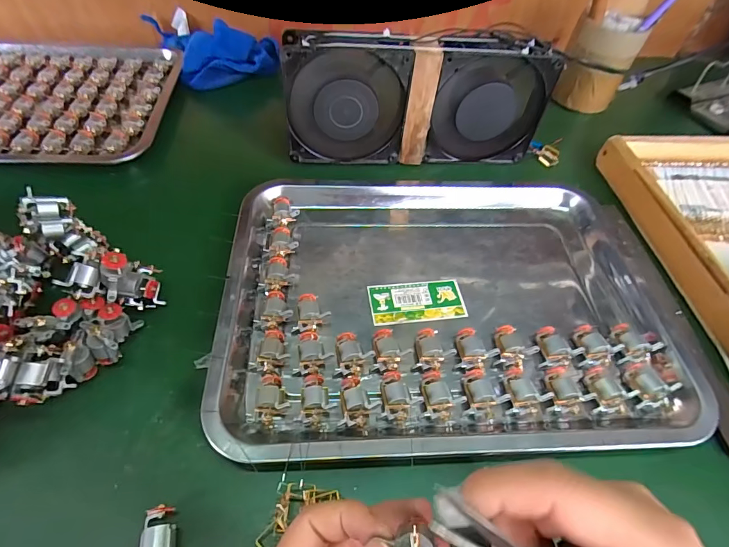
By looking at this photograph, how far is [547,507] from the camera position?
0.445 ft

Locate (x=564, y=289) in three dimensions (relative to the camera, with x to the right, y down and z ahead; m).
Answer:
(0.176, 0.014, 0.356)

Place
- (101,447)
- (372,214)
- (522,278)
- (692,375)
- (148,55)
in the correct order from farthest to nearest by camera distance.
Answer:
(148,55) > (372,214) > (522,278) > (692,375) > (101,447)

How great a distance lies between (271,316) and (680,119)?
641 mm

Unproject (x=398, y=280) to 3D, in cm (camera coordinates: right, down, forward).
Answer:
(3.0, 0.6, 35.8)

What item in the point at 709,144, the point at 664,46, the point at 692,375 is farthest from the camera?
the point at 664,46

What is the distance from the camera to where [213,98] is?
0.568 meters

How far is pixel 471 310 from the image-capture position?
0.339m

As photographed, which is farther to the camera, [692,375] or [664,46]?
[664,46]

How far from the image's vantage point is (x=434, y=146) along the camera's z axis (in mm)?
450

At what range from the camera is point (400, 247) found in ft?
1.250

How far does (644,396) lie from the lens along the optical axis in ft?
0.955

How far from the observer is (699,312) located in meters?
0.341

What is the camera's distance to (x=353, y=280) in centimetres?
35.3

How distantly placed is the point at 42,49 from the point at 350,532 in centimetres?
69.8

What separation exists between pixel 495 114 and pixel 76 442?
459 mm

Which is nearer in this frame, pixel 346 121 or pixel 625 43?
pixel 346 121

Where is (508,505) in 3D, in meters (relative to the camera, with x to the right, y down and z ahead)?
(0.050, 0.081, 0.141)

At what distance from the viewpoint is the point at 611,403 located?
0.929 ft

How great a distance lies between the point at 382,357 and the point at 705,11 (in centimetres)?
77.7

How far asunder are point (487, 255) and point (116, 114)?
0.452 meters

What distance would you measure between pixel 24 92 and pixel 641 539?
671 mm

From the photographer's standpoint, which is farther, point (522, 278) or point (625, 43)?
point (625, 43)
